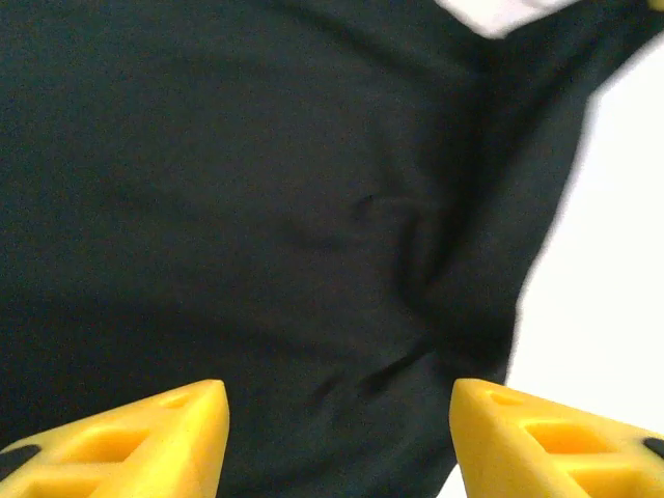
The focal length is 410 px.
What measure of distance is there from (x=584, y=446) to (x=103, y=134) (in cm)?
24.3

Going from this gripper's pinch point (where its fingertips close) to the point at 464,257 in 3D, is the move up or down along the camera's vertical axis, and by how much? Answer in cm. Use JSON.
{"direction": "up", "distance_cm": 3.0}

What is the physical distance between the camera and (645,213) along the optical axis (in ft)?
1.03

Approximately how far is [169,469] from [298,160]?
20.0 centimetres

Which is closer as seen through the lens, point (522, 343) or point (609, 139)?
point (522, 343)

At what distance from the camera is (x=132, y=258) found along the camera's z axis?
0.20 metres

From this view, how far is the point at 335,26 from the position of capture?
30.3 cm

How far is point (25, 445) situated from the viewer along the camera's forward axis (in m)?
0.07

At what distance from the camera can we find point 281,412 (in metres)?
0.18

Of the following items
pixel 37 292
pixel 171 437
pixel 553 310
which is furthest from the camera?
pixel 553 310

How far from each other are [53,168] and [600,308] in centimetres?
32.8

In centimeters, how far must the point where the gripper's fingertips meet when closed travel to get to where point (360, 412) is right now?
10.9

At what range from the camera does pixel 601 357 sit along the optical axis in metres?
0.25

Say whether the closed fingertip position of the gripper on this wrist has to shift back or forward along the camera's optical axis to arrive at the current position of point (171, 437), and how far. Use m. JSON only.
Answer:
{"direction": "back", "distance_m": 0.027}

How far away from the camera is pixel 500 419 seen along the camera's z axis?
7.1 centimetres

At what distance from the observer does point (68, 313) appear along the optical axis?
17.8 centimetres

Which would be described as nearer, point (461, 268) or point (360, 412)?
point (360, 412)

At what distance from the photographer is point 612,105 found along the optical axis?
0.36 m

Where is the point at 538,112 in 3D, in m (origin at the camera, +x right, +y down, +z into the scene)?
(0.115, -0.076, 0.226)

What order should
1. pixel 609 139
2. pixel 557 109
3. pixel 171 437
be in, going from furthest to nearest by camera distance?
pixel 609 139, pixel 557 109, pixel 171 437

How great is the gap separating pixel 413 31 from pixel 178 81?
19.2 centimetres

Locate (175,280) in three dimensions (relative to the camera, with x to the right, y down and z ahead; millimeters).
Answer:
(-76, 16, 196)

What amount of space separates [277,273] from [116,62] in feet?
0.53

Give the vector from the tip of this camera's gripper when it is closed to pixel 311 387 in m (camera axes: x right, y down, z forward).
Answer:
(-0.011, 0.031, 0.099)

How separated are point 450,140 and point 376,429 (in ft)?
0.64

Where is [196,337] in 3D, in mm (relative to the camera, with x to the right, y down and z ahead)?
(-63, 41, 188)

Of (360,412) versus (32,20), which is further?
(32,20)
